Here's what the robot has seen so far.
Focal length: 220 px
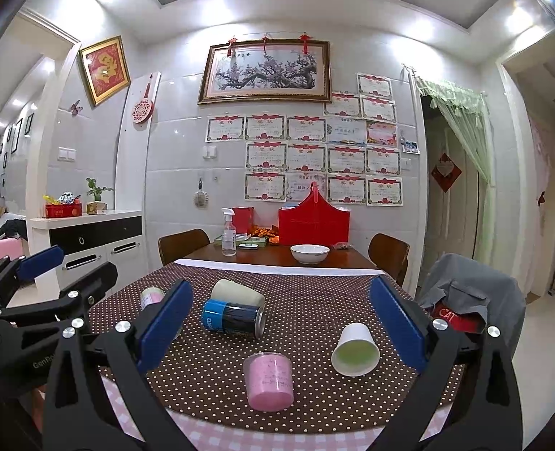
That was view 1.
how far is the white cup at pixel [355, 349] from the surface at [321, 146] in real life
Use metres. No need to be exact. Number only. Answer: 1.3
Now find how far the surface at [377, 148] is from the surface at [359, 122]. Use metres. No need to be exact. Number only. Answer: 0.2
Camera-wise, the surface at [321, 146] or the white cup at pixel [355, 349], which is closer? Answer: white cup at pixel [355, 349]
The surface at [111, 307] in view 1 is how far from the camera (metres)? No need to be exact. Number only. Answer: 0.4
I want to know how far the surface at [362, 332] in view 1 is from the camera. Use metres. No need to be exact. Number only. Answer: 0.3
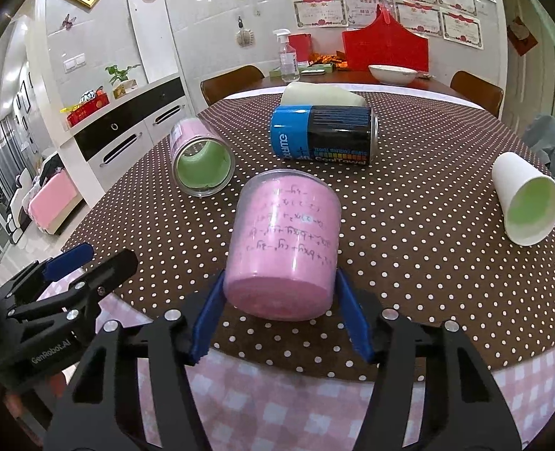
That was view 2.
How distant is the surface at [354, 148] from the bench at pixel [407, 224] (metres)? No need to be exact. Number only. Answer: 0.1
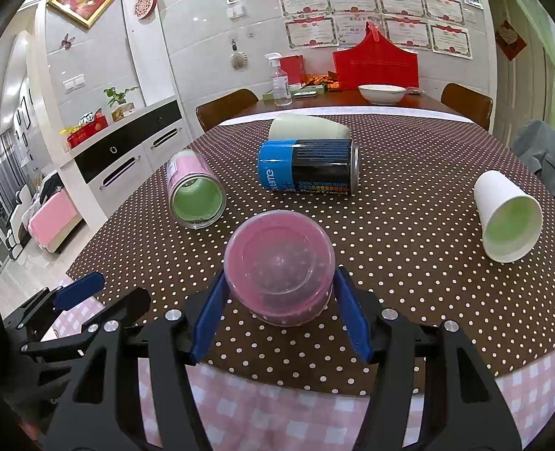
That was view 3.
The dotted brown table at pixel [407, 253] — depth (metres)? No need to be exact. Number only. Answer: 0.2
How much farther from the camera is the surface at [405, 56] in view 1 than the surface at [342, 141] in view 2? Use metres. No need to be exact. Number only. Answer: 1.1
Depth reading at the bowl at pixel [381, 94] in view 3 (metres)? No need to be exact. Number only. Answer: 0.6
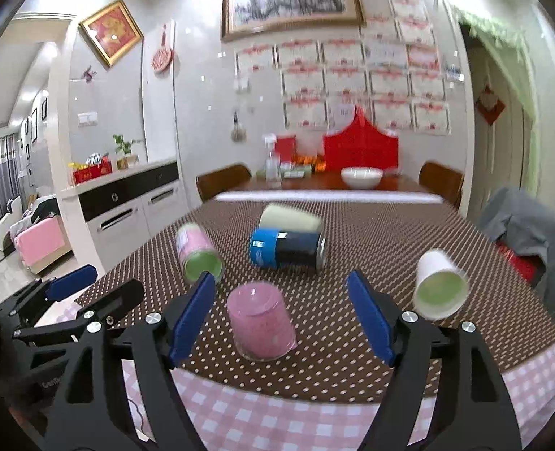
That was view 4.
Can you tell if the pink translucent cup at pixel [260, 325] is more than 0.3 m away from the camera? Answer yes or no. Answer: no
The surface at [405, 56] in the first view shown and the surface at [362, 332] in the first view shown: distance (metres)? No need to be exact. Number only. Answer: 2.1
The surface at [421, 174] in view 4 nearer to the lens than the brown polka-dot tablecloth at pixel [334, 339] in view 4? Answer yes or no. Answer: no
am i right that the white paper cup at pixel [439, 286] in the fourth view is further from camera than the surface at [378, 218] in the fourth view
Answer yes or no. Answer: no
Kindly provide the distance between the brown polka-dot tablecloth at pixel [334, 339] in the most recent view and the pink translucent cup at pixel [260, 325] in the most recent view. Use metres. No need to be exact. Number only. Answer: 0.1
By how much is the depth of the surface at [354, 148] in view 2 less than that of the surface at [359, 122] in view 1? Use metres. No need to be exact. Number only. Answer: 1.2
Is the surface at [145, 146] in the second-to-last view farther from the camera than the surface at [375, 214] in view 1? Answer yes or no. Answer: no
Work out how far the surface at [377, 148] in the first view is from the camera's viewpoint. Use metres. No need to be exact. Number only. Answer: 1.4
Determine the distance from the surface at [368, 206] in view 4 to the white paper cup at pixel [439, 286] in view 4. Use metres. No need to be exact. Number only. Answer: 0.4
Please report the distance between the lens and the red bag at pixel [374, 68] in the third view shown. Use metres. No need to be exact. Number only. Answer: 0.8
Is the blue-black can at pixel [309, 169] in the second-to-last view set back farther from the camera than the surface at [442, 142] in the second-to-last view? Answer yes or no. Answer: no
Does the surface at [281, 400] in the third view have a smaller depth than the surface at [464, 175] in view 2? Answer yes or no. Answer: yes
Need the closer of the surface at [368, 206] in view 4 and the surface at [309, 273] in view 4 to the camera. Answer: surface at [309, 273] in view 4
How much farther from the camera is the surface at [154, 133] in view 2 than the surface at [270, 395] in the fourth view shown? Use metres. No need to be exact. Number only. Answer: 1.0
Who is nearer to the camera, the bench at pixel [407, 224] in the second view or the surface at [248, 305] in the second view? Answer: surface at [248, 305] in the second view
